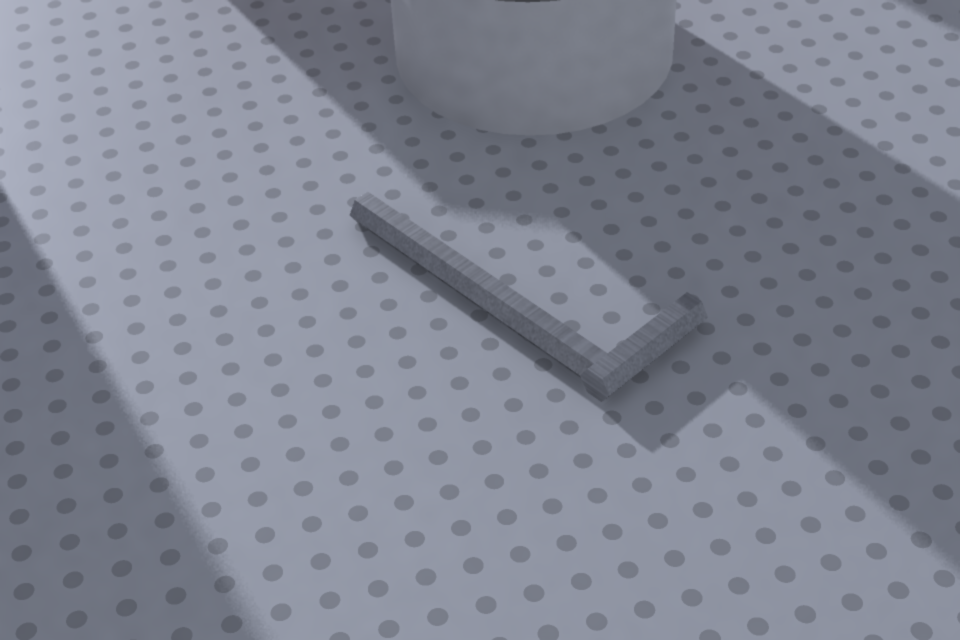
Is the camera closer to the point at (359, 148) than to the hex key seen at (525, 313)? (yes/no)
no
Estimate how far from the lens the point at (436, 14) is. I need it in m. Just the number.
0.370
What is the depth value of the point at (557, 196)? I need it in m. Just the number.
0.368
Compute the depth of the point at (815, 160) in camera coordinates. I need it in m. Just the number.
0.374
